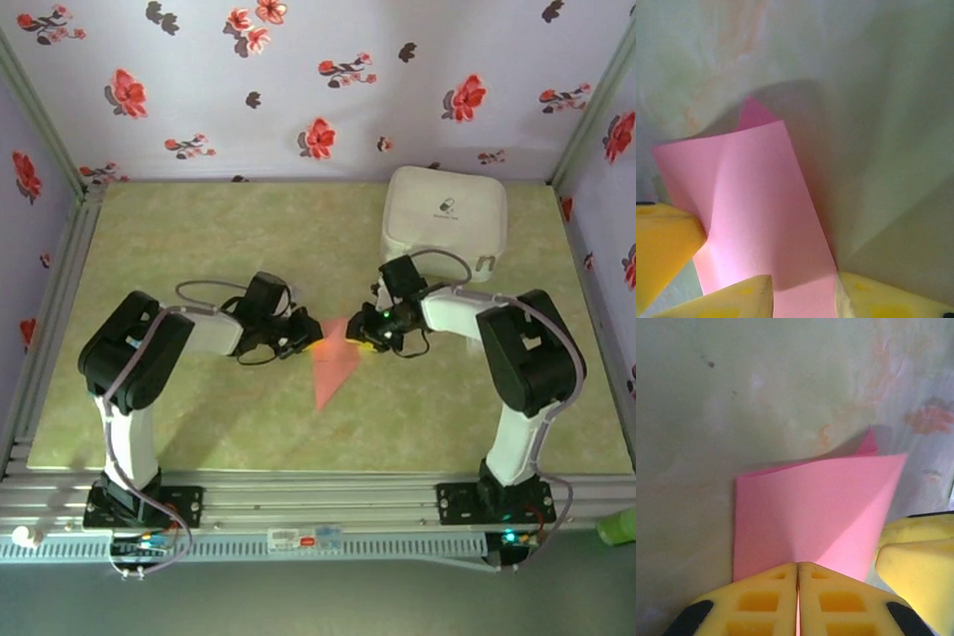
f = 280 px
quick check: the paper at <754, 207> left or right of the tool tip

To center on the paper at <754, 207>, the arm must translate left.

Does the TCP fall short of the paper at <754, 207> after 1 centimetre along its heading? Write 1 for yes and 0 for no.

1

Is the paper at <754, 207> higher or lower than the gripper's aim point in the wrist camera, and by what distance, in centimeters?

The up/down move of the end effector in its own frame that lines it up with the paper at <754, 207> is 1.7 centimetres up.

